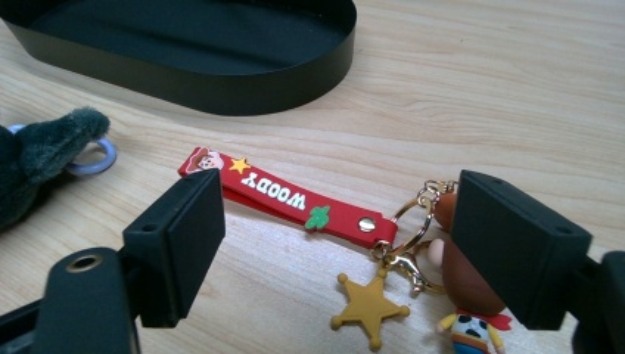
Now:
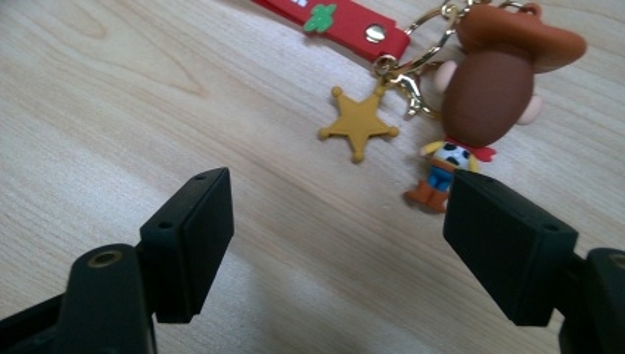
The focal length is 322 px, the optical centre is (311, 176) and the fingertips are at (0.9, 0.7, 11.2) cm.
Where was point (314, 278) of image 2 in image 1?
out of view
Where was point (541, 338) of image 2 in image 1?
out of view
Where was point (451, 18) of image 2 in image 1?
[428, 206]
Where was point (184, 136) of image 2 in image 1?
[192, 341]
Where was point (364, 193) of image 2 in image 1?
out of view
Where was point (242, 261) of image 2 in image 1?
out of view
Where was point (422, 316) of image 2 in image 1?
out of view
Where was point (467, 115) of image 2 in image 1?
[469, 284]
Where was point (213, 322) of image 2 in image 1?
out of view
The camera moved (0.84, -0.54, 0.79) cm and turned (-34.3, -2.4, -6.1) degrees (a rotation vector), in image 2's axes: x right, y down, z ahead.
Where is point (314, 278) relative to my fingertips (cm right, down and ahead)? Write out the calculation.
In image 1: out of view, so can't triangulate
Depth by eye ≈ 12.1 cm
Right of the camera = (x − centre x) × depth / focal length = (314 − 311) × 12.1 / 322 = 0.1 cm
Down from the camera = (y − centre y) × depth / focal length = (278 − 176) × 12.1 / 322 = 3.8 cm
From the fingertips = (right, down, depth) − fingertips = (0.1, 3.8, 12.1) − (0.9, 0.7, 11.2) = (-0.8, 3.1, 0.9) cm
Between the fingers? no
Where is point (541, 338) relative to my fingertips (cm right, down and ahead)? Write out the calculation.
In image 1: out of view, so can't triangulate
Depth by eye ≈ 11.8 cm
Right of the camera = (x − centre x) × depth / focal length = (541 − 311) × 11.8 / 322 = 8.4 cm
Down from the camera = (y − centre y) × depth / focal length = (338 − 176) × 11.8 / 322 = 5.9 cm
From the fingertips = (right, down, depth) − fingertips = (8.4, 5.9, 11.8) − (0.9, 0.7, 11.2) = (7.5, 5.2, 0.6) cm
Between the fingers? no
